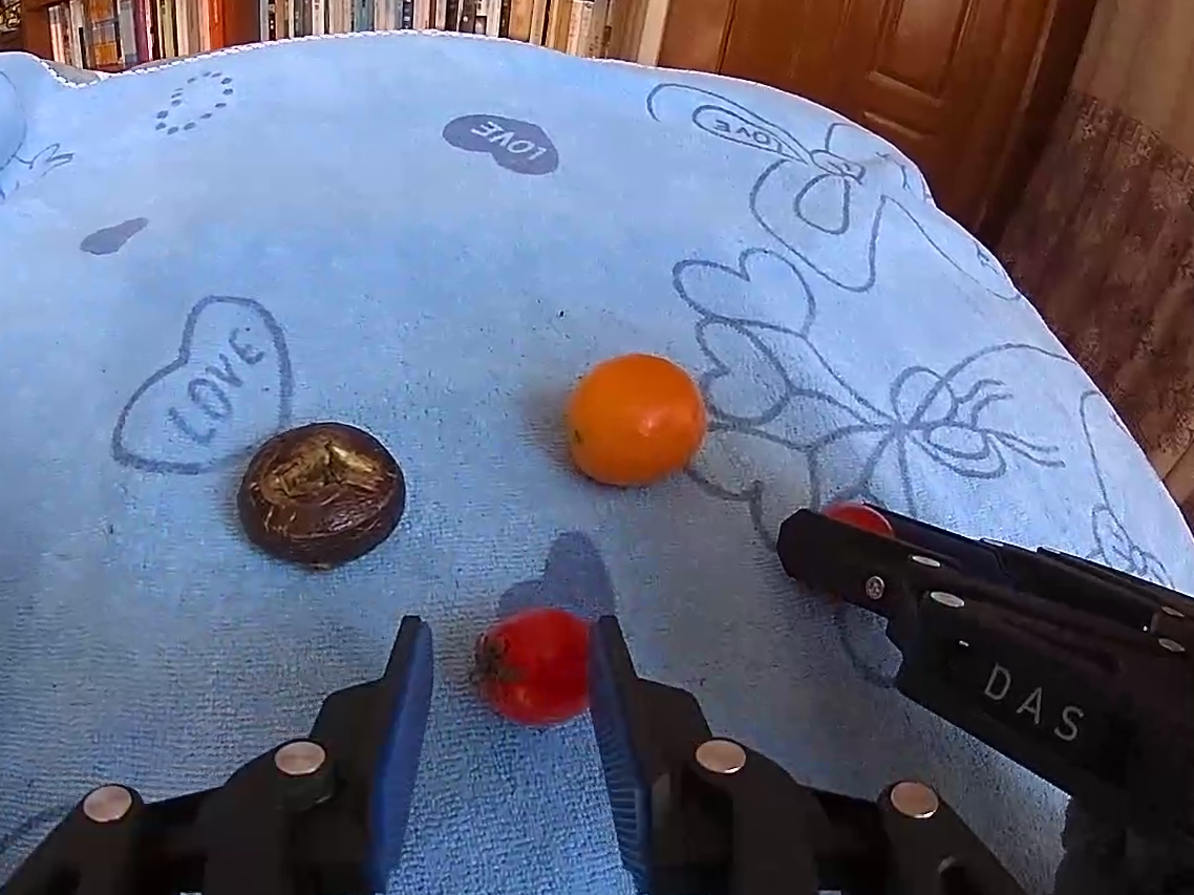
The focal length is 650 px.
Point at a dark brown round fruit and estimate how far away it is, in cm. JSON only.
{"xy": [321, 495], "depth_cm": 14.8}
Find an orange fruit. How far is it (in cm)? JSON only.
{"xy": [636, 420], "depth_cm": 16.9}
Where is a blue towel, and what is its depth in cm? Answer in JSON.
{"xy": [93, 288], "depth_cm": 21.3}
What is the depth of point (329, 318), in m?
0.22
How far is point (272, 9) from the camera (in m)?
1.05
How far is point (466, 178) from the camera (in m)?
0.29
